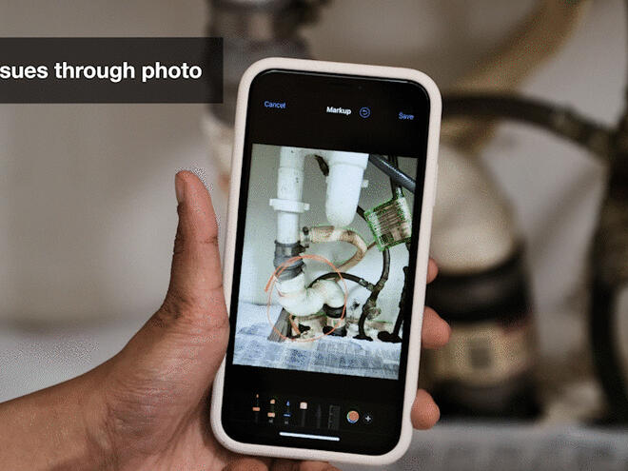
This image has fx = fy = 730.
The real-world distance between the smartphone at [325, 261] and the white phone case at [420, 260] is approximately 36 mm.
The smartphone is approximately 76 mm in width.
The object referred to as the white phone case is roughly 149 mm long.
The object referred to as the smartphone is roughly 150 mm long.
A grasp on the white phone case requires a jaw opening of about 76 mm.
